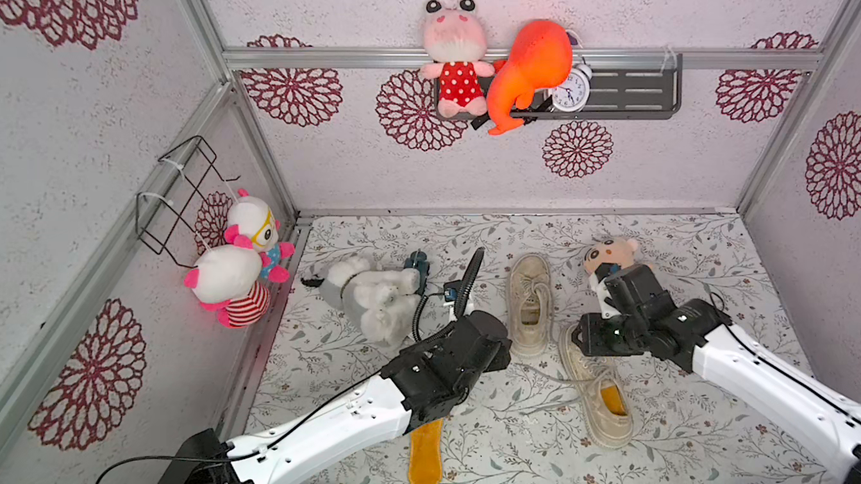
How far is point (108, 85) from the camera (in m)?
0.689
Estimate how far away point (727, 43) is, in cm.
95.0
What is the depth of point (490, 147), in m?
1.136
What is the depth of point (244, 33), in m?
0.917
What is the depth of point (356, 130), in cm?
109.6
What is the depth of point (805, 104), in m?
1.011
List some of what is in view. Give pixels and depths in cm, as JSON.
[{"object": "orange plush toy", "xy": [539, 58], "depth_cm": 84.3}, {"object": "teal handheld device", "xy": [417, 260], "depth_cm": 102.3}, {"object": "pink frog plush red dress", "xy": [456, 36], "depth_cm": 83.5}, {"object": "white plush red striped", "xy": [224, 281], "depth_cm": 86.7}, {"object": "white plush yellow glasses", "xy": [251, 224], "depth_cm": 95.5}, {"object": "white alarm clock", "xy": [573, 95], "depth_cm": 91.9}]
